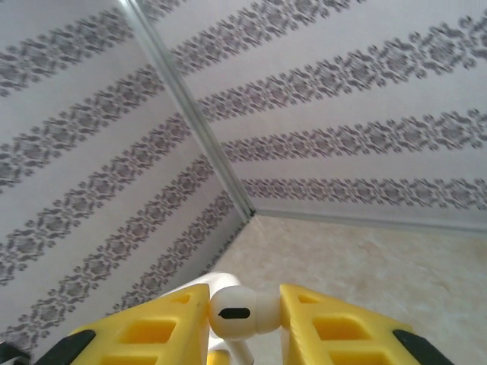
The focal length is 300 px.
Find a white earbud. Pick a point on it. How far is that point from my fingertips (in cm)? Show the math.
Where the fingertips would meet: at (245, 298), depth: about 9.3 cm
White earbud: at (242, 313), depth: about 8.5 cm
Forward = object depth - fingertip depth = 8.5 - 9.3 = -0.8 cm
Right of the fingertips: about -0.1 cm
Down from the fingertips: about 0.1 cm
Straight-line distance = sqrt(forward^2 + right^2 + down^2) = sqrt((-0.8)^2 + (-0.1)^2 + 0.1^2) = 0.8 cm
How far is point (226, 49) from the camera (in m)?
0.640
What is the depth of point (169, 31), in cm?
70.0
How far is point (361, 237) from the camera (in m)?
0.659
